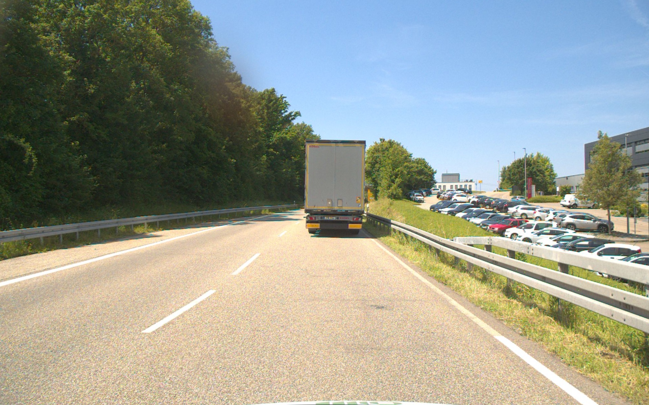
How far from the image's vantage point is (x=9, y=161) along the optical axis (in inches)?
960

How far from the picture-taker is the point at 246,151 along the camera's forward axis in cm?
6222

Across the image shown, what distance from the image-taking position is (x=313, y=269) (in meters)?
12.2

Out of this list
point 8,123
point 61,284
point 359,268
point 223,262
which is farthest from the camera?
point 8,123

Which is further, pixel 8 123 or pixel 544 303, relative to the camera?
pixel 8 123

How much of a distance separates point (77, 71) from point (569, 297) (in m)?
29.4

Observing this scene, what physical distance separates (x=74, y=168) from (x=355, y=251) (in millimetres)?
16310

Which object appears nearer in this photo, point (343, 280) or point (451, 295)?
point (451, 295)

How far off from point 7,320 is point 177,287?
3042mm

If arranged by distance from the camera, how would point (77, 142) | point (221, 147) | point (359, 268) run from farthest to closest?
point (221, 147)
point (77, 142)
point (359, 268)

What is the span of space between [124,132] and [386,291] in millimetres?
26534

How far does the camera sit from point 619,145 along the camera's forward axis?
4690 cm

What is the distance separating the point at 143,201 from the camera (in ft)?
123

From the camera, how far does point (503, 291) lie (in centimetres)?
911

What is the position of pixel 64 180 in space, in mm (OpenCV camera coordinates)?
(-12214, -847, 25123)

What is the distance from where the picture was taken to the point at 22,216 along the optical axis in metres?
23.1

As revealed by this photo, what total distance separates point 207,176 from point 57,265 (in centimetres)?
3599

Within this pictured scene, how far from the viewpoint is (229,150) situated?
202ft

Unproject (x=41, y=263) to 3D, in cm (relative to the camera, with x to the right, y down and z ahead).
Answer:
(-728, 155, 1378)

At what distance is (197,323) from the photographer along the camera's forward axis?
674 centimetres

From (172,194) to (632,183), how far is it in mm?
39131

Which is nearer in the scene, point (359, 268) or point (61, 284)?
point (61, 284)

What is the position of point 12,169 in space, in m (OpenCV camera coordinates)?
(-13.10, -1.18, 22.55)
